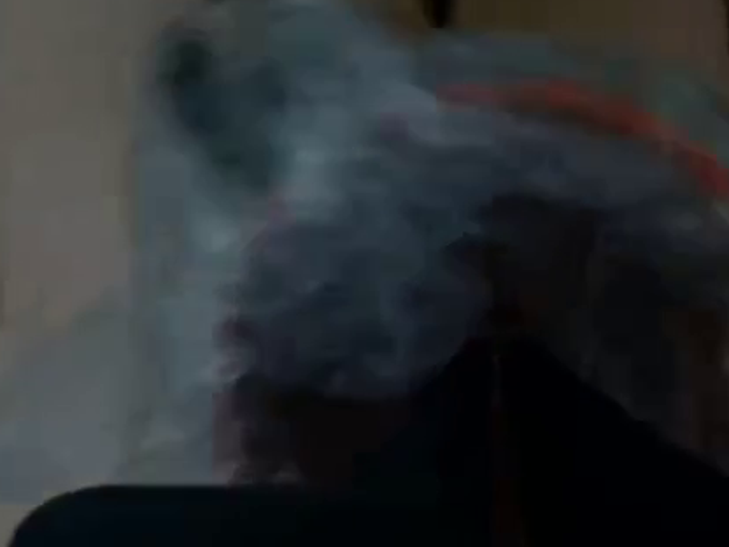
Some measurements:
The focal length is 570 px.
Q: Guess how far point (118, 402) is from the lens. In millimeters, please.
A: approximately 199mm
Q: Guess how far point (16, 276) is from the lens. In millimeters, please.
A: approximately 202mm
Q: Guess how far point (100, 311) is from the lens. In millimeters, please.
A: approximately 199mm
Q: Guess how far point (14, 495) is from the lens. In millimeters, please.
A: approximately 204mm
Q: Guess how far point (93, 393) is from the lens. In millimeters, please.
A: approximately 200mm
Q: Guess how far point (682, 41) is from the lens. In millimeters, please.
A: approximately 174mm
